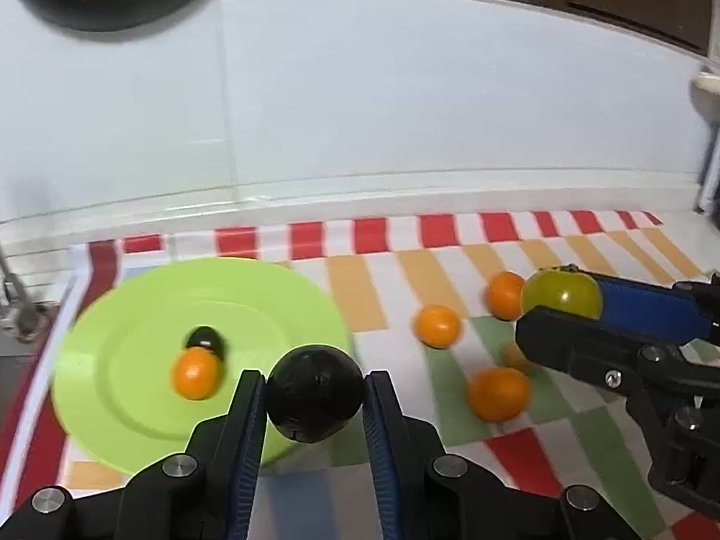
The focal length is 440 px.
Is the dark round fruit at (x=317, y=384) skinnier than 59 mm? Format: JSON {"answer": true}
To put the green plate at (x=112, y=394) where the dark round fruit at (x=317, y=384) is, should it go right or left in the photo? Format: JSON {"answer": "right"}
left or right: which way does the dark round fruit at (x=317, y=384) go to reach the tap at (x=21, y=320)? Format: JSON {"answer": "left"}
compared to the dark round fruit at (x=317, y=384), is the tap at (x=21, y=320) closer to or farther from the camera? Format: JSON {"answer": "farther"}
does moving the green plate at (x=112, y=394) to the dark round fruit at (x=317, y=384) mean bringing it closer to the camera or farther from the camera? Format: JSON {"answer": "closer"}
